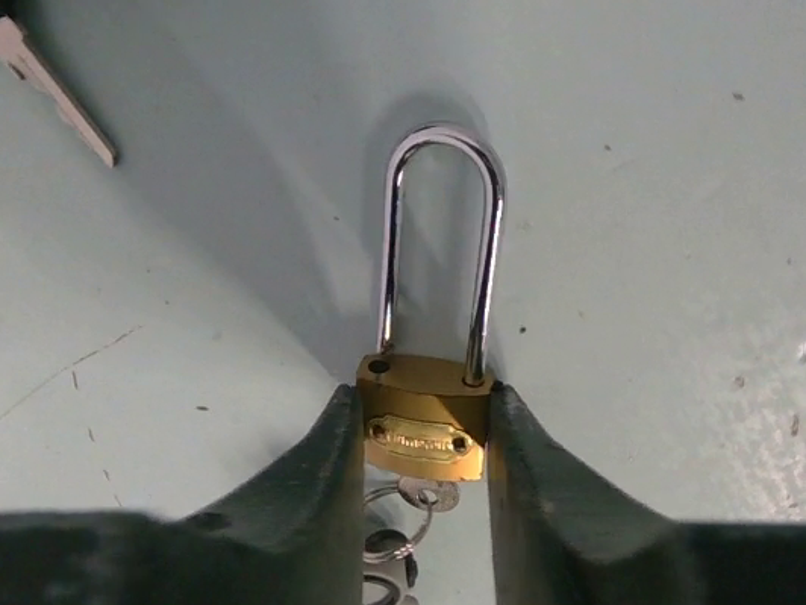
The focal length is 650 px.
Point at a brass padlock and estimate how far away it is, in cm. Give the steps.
Location: (423, 393)
Edge pixels: (414, 476), (454, 128)
Span in pixels = √((454 − 414)² + (476 − 128)²) = 350 px
Real span ≈ 7.5 cm
Distance = focal length × real span / span in pixels = 650 × 7.5 / 350 = 13.9 cm
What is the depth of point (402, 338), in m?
0.147
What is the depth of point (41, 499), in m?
0.201
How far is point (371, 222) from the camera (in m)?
0.133
